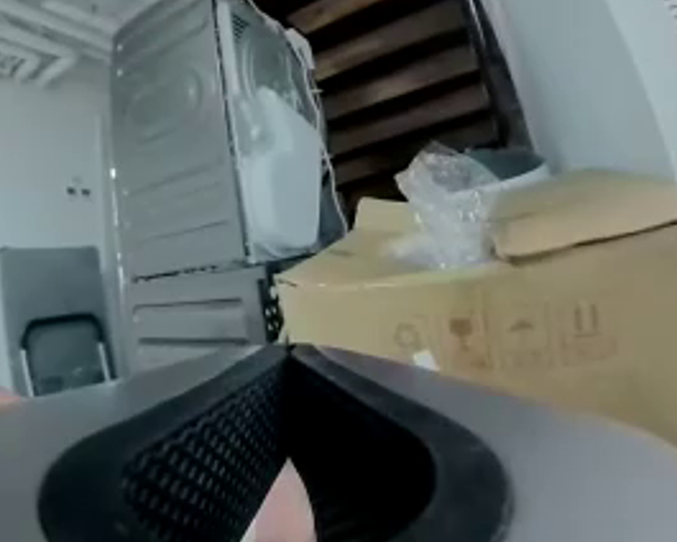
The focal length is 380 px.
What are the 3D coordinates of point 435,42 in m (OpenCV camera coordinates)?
(0.526, -1.132, 1.706)

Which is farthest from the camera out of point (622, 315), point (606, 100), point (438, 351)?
point (606, 100)

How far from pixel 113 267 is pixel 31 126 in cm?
108.5

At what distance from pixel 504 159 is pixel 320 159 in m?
0.64

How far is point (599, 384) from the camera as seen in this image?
0.37m

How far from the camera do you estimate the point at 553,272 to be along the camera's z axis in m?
0.36

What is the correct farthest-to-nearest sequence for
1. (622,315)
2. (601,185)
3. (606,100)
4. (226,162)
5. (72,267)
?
1. (72,267)
2. (226,162)
3. (606,100)
4. (601,185)
5. (622,315)

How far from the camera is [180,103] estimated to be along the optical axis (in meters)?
0.90

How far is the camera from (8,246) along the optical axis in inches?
68.26

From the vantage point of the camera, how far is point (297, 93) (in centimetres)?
113.3

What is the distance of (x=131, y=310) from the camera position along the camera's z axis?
1070 millimetres

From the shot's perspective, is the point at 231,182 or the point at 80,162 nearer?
the point at 231,182

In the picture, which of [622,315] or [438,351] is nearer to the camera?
[622,315]

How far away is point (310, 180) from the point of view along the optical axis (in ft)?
3.52

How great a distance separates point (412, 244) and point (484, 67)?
1.69 meters

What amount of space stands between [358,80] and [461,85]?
23.23 inches

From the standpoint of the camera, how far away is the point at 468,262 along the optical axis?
0.52 m

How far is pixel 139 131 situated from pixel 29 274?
4.734 ft

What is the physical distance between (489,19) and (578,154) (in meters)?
1.14

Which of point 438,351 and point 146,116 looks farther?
point 146,116

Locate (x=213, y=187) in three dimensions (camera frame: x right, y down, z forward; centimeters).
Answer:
(-30.3, -19.1, 88.6)

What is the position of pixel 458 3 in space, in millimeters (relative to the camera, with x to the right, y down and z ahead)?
(614, -1232, 1512)

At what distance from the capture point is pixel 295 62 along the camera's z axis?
1.16m
